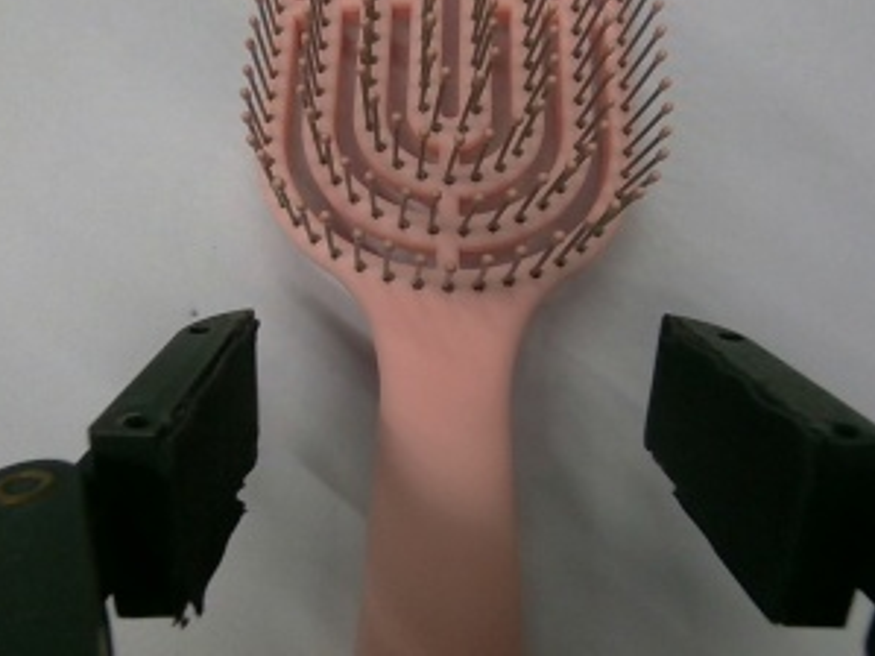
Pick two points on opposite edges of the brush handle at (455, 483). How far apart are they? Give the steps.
Real size ≈ 2.0 cm
Edges: (376, 483), (513, 483)
Size in the image = 513 - 376 = 137 px
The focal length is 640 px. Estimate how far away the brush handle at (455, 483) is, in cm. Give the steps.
Depth = focal length * real size / size in the image = 640 * 2.0 / 137 = 9.3 cm
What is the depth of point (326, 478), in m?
0.114
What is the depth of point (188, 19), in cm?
13.1
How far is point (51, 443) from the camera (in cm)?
11.6
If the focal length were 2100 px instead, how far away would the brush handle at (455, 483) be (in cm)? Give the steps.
Depth = focal length * real size / size in the image = 2100 * 2.0 / 137 = 30.7 cm
